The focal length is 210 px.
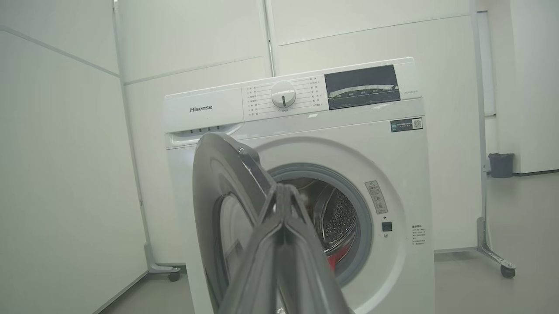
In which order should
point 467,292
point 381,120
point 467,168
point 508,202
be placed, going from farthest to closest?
point 508,202 → point 467,168 → point 467,292 → point 381,120

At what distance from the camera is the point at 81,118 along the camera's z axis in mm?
881

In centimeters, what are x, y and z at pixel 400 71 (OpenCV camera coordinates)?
(24.8, -19.7, 43.1)

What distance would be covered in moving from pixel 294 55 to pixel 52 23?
0.972m

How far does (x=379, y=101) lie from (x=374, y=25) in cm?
71.6

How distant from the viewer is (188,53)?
1.053m

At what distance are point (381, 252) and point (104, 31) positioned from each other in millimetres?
1488

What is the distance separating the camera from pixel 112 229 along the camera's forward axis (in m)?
1.008

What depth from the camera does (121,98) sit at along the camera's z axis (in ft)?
3.598

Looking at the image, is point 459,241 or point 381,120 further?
point 459,241

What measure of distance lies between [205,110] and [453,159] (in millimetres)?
1104

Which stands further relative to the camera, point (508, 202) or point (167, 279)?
point (508, 202)

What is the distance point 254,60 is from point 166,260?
47.24 inches

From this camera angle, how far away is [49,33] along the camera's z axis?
75.5 centimetres

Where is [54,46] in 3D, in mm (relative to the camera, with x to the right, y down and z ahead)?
(-876, -474, 773)

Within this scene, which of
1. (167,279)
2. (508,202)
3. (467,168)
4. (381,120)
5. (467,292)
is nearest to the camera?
(381,120)

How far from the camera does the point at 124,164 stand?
1102mm

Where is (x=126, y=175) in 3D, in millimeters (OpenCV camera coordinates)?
(-806, 46, 1109)

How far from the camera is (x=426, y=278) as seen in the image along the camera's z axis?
0.458m

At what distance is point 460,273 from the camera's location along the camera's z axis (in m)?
0.958

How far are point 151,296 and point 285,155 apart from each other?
1.131 metres

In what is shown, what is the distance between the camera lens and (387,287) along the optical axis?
47.0 centimetres

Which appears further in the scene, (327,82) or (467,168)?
(467,168)
